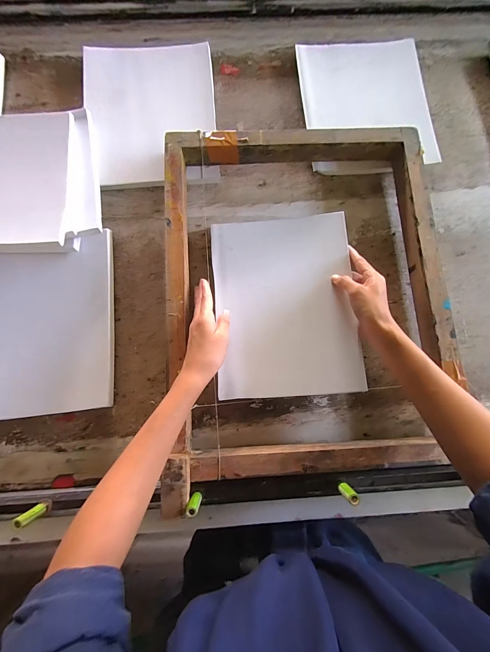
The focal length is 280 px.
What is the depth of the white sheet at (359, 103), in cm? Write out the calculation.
Edges: (301, 101), (427, 102)
Physical size ≈ 22.5 cm
Size in the image = √((427 − 301)² + (102 − 101)²) = 126 px
Depth = focal length × physical size ÷ size in the image = 280 × 22.5 ÷ 126 = 50.0 cm
